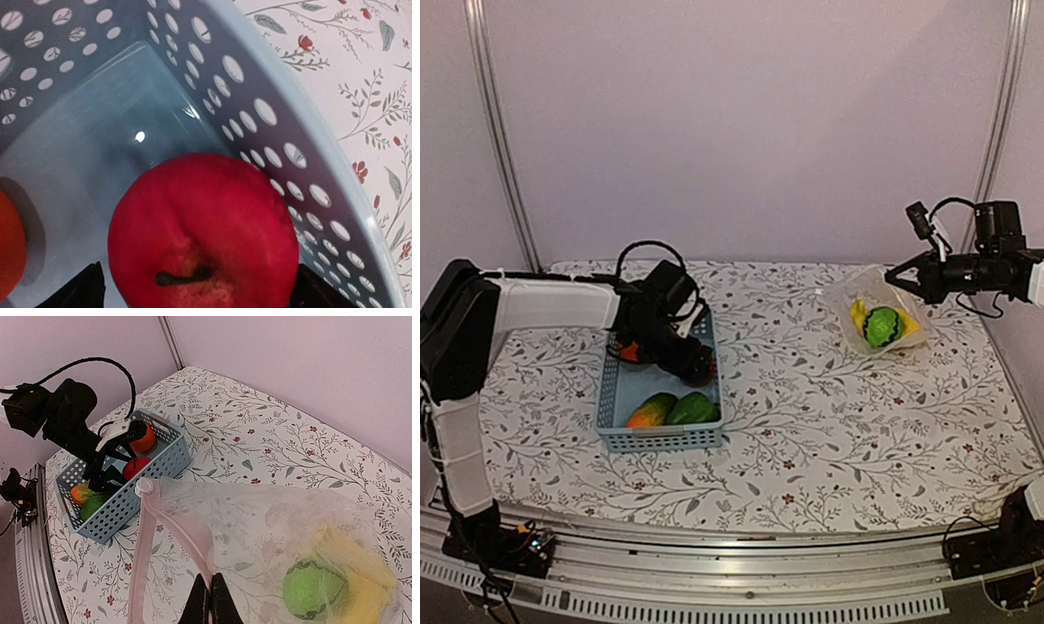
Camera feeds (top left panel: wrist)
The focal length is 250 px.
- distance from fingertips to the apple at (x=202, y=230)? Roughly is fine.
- Approx. 0.04m.
